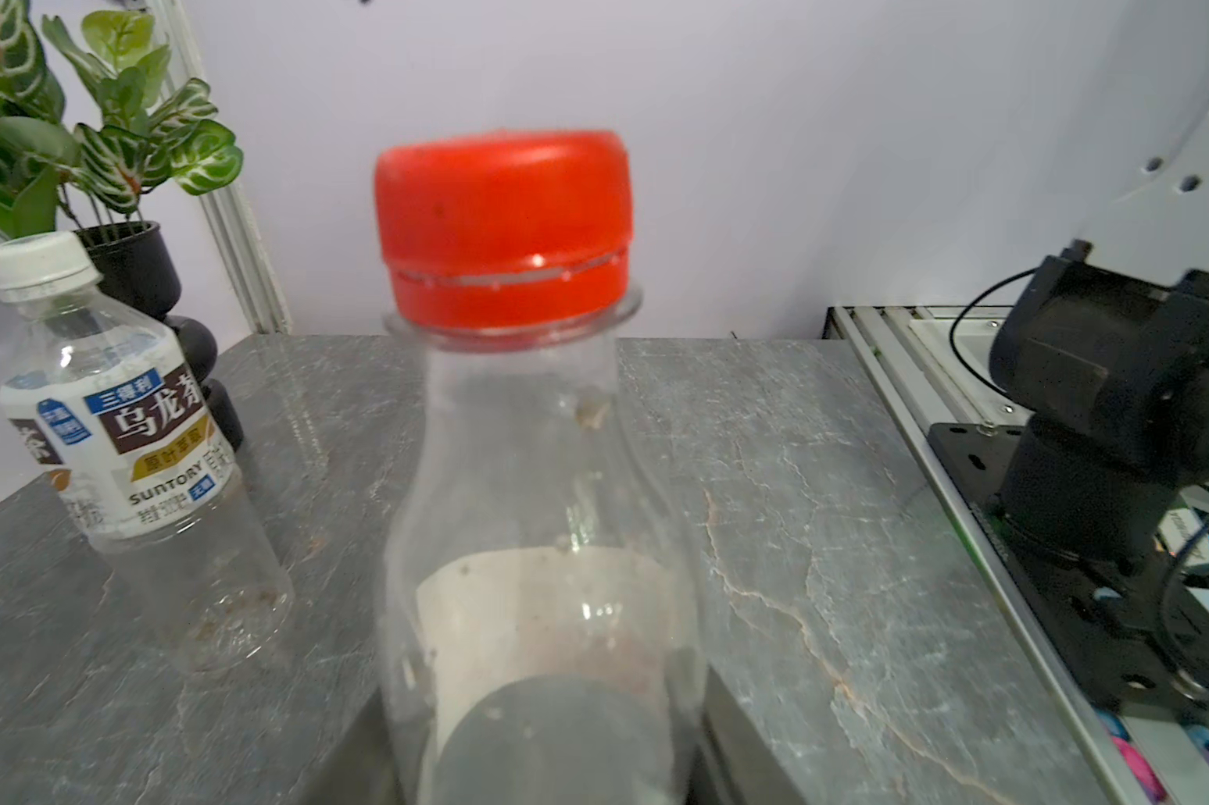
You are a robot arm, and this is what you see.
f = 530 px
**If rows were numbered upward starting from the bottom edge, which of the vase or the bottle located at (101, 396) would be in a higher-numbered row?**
The vase.

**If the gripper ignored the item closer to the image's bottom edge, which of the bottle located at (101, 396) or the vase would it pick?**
The vase.

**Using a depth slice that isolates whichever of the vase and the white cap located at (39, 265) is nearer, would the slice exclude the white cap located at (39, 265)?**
No.

